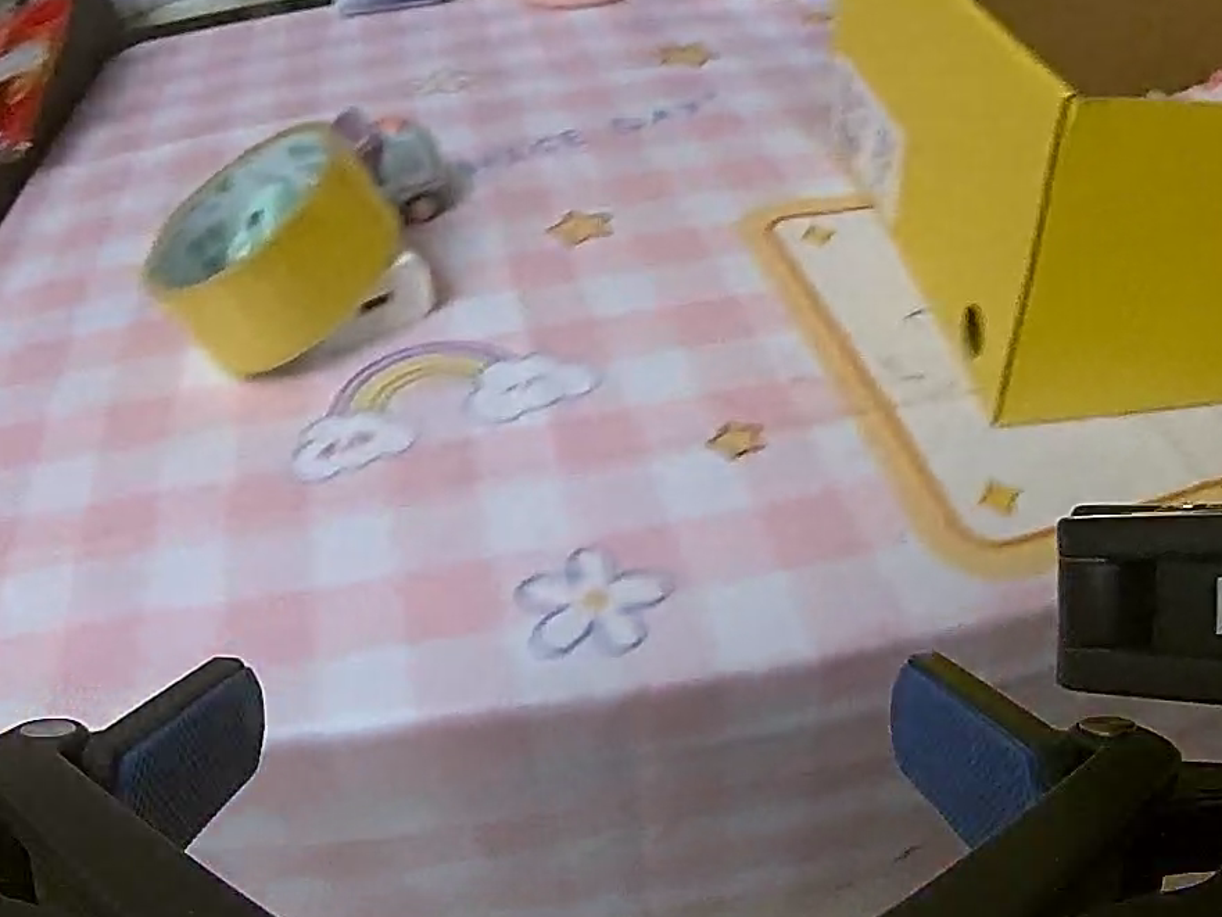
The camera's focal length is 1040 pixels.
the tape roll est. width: 0.084 m
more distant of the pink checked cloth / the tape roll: the tape roll
